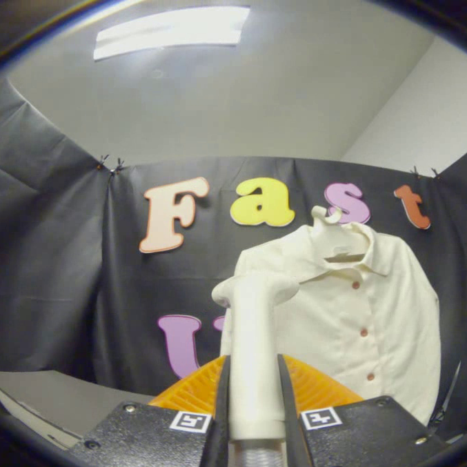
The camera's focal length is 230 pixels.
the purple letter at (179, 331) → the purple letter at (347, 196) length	88.6 centimeters.
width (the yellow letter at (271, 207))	19.9 centimeters.
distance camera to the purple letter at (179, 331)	65.8 centimeters.
